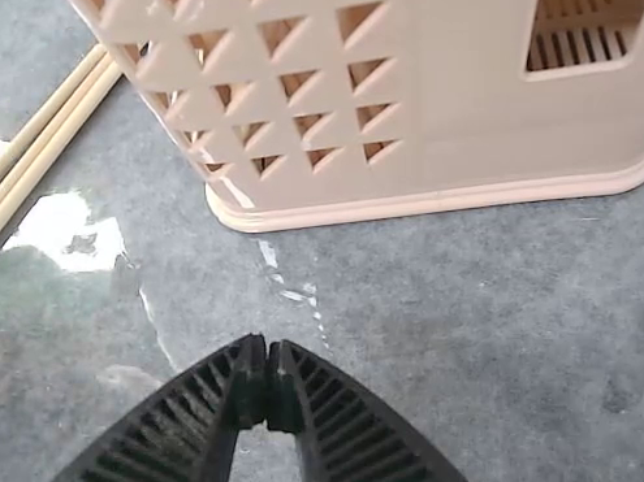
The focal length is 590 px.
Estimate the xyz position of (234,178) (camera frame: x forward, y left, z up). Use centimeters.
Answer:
(17.1, 2.5, 1.8)

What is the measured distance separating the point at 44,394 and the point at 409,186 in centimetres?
13.3

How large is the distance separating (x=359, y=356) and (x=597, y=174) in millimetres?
90

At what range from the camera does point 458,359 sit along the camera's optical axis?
16.8cm

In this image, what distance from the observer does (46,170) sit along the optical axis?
0.746 ft

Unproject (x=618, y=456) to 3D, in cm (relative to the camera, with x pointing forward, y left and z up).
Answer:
(15.0, -7.6, -5.5)

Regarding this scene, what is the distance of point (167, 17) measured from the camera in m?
0.116

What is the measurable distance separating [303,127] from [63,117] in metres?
0.129

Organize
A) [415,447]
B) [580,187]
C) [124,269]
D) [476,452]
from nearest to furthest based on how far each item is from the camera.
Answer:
1. [415,447]
2. [476,452]
3. [580,187]
4. [124,269]

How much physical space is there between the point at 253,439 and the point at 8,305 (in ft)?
0.334

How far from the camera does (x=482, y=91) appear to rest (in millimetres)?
139

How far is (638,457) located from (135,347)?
14.7 centimetres

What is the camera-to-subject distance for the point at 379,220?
0.631ft

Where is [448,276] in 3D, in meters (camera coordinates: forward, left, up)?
(0.179, -0.039, -0.011)

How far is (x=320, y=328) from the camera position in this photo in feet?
0.588

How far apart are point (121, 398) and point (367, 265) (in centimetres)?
8.7

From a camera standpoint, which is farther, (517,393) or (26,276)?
(26,276)

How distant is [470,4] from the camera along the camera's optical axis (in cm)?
11.6

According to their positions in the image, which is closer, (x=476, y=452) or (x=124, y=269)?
(x=476, y=452)

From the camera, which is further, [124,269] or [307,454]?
[124,269]

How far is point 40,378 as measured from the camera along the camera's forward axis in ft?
0.619

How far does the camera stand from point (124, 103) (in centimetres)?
23.5

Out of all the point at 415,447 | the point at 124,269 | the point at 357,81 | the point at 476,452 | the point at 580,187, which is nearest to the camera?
the point at 415,447
